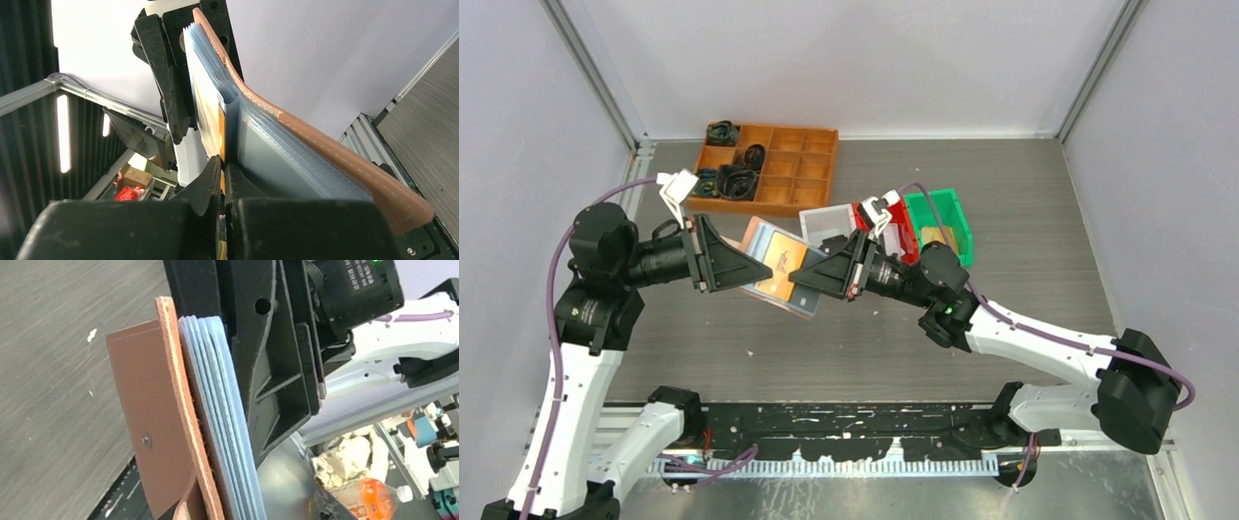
1. In three-dimensional space, how far apart are the point at x=320, y=287 and the point at x=109, y=320?
17.6 in.
2. Judging from the image, how far is the bluish sleeves at x=227, y=444 from the point at x=265, y=311?
4.6 in.
3. Not the pixel distance, the real one: how far is the point at x=91, y=329 from the point at x=224, y=277?
18.3 in.
4. What distance separates the point at x=109, y=320 from the camera?
26.8 in.
5. The bluish sleeves at x=227, y=444 — depth?
4.3 in.
6. In this picture, how far from the camera is the point at x=109, y=265?
28.8 in.
